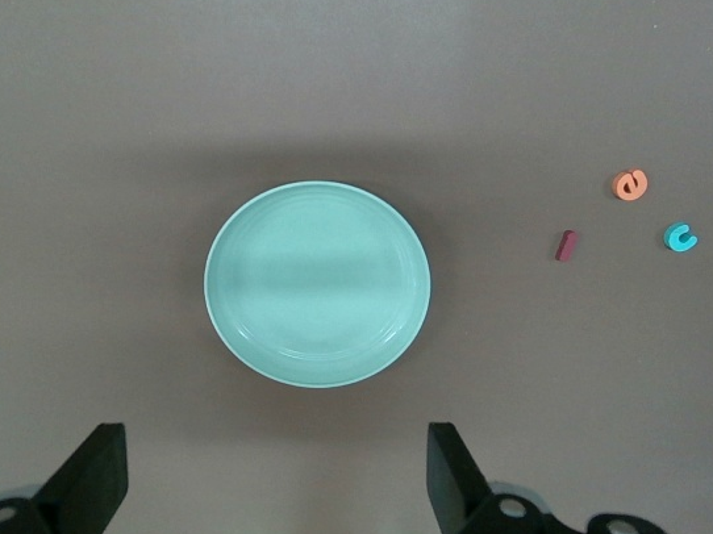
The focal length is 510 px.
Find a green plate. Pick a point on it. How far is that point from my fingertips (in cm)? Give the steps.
Where the fingertips would meet: pixel (278, 433), depth ≈ 16.4 cm
Green plate: pixel (316, 274), depth ≈ 46.2 cm
Ahead = object depth − fingertip depth = 46.2 − 16.4 = 29.8 cm
Right of the fingertips ≈ 1.6 cm
Down from the fingertips ≈ -3.2 cm
Distance = √(ahead² + right² + down²) = √(29.8² + 1.6² + (-3.2)²) = 30.0 cm
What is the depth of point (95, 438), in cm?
13.9
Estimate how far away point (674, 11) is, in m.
0.389
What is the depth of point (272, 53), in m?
0.406
